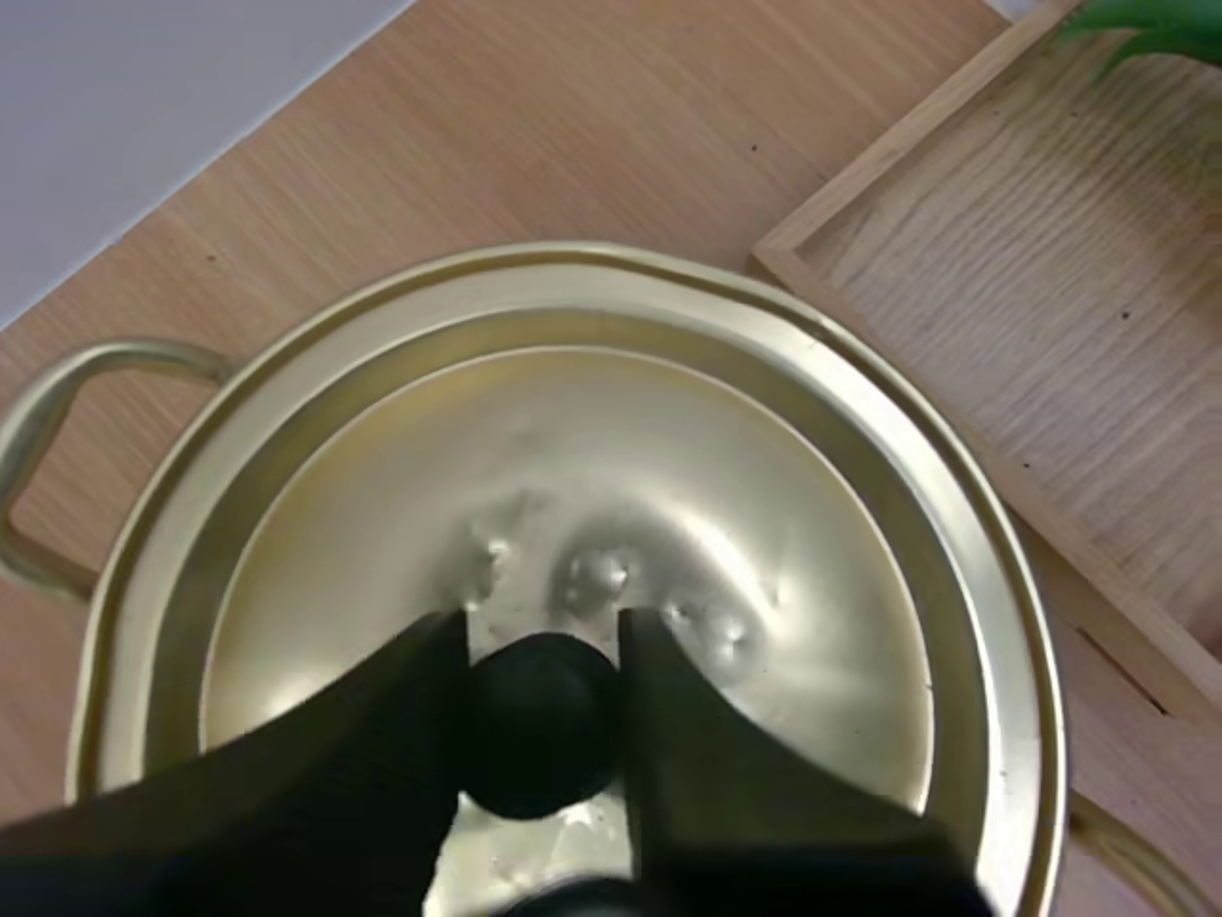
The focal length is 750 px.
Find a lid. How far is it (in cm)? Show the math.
Position in the image: (541, 438)
Opposite edges: (146, 494), (1040, 609)
Size in pixels = √((1040 − 146)² + (609 − 494)²) = 901 px
Physical size ≈ 16.1 cm
Depth = focal length × physical size / size in pixels = 750 × 16.1 / 901 = 13.4 cm
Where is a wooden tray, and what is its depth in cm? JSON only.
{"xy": [1016, 243], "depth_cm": 20.7}
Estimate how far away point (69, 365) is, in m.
0.128
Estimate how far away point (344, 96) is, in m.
0.238
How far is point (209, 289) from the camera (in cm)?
22.7
